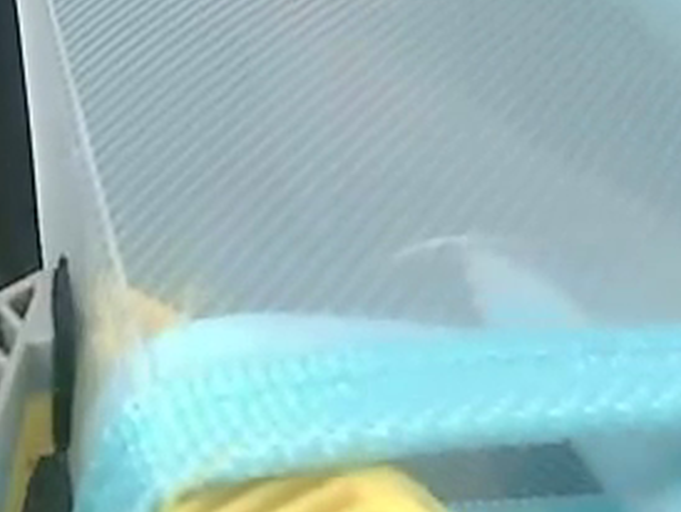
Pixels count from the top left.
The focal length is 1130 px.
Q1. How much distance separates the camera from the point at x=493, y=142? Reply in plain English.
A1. The estimated depth of the point at x=493, y=142 from the camera is 21.7 centimeters.

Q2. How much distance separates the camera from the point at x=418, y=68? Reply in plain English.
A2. The estimated depth of the point at x=418, y=68 from the camera is 22.7 centimeters.

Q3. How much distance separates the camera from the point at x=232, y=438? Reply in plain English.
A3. The estimated depth of the point at x=232, y=438 from the camera is 9.8 centimeters.

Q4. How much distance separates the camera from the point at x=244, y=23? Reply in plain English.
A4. The estimated depth of the point at x=244, y=23 from the camera is 22.7 centimeters.

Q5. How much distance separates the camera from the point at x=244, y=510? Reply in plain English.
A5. The estimated depth of the point at x=244, y=510 from the camera is 9.6 centimeters.

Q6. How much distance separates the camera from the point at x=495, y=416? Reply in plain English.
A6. The estimated depth of the point at x=495, y=416 from the camera is 10.9 centimeters.

